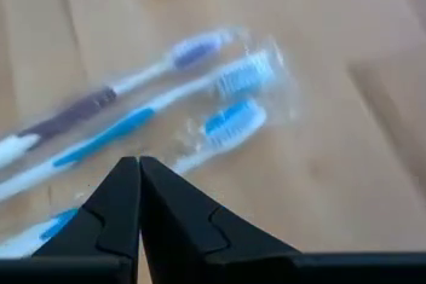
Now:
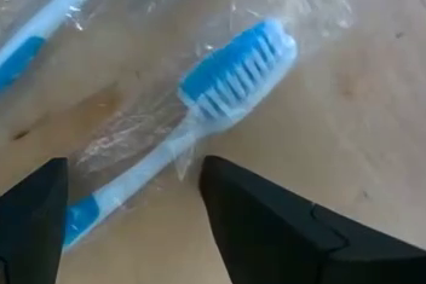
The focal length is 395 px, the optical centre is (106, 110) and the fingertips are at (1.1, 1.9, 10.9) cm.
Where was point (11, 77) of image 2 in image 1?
[133, 125]
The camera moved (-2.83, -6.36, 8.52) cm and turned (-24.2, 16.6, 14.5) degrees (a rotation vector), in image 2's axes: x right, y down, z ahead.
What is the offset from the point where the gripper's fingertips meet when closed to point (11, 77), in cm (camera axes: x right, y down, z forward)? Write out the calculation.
In image 1: (133, 125)
Lens distortion: small
Without the rotation = (133, 125) rotated by (24.2, -16.6, -14.5) degrees = (-6, -43)
Parallax in y = -43 - 77 = -120 px
Pixels from centre = -43 - 110 = -153 px
Depth = (focal length × move down - pixels from centre × move ahead) / parallax = (395 × (-6.36) - (-153) × 8.52) / (-120) = (-2512.2 - (-1303.56)) / (-120) = -1208.64 / (-120) = 10.1 cm
Right of the camera = (x - centre x) × depth / focal length = (11 - 106) × 10.1 / 395 = -2.4 cm
Down from the camera = (y - centre y) × depth / focal length = (77 - 110) × 10.1 / 395 = -0.8 cm
From the fingertips = (right, down, depth) - fingertips = (-2.4, -0.8, 10.1) - (1.1, 1.9, 10.9) = (-3.5, -2.7, -0.8) cm
Between the fingers? no
